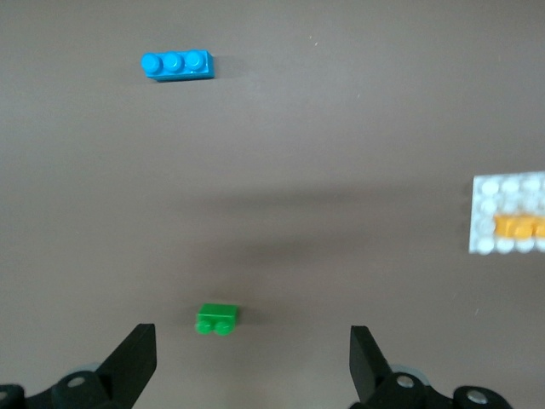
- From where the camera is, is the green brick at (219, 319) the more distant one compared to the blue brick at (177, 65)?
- Yep.
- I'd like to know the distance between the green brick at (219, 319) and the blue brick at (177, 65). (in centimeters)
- 40.8 cm
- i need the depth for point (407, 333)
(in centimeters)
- I'd estimate 59.9 cm.
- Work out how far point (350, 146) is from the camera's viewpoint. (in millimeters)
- I'd estimate 525 mm.
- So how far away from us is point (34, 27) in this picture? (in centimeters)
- Maybe 50.1 cm.
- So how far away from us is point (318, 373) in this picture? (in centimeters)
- About 62.7 cm from the camera.
